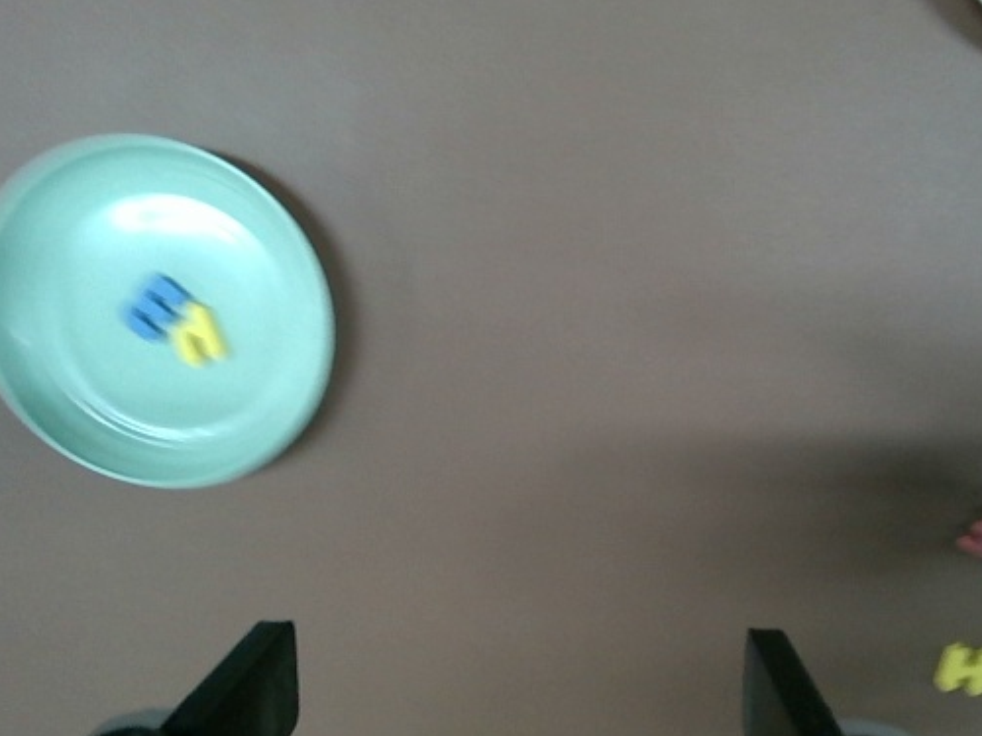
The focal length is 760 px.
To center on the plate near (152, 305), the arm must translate left.
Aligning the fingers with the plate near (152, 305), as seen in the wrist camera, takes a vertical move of 8.0cm up.
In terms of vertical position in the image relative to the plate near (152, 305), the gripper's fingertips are further down.
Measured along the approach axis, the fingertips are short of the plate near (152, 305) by 28.4cm.
